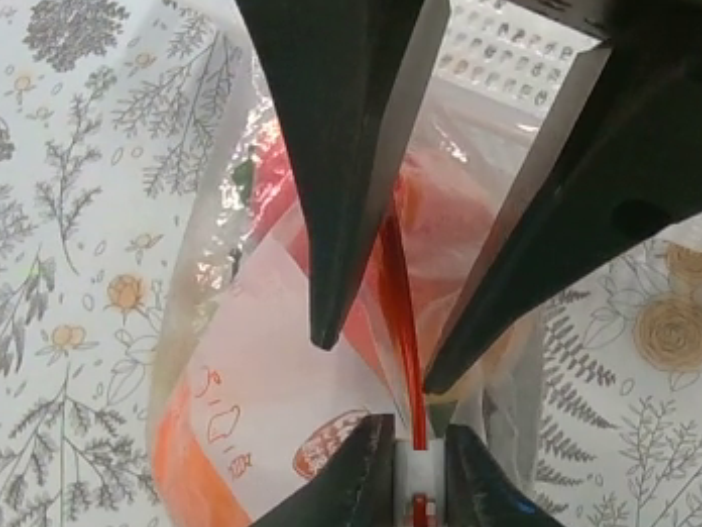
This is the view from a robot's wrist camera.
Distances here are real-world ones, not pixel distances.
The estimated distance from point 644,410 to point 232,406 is 22.8 centimetres.
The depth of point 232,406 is 20.0 centimetres.
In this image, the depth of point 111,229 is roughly 44.0 centimetres.
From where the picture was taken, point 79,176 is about 45.7 centimetres away.
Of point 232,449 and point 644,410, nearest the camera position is point 232,449.
